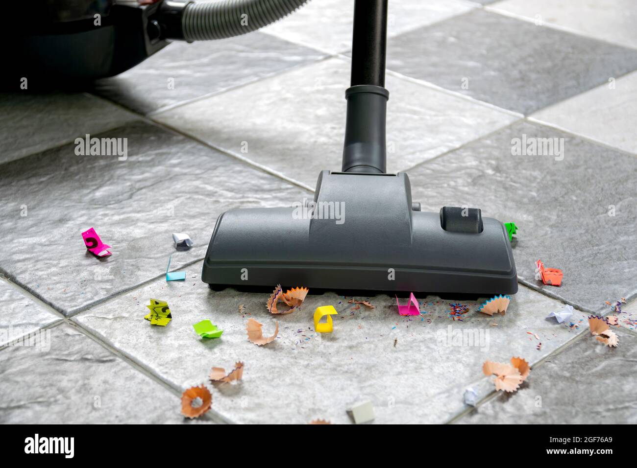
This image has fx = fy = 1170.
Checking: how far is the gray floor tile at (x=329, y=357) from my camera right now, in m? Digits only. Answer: 1.0
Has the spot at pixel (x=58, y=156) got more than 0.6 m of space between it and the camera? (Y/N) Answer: Y
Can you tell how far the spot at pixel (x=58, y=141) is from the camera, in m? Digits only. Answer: 1.3
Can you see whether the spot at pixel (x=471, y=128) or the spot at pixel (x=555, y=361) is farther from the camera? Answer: spot at pixel (x=471, y=128)
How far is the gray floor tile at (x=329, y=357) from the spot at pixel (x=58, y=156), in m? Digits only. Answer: 0.5
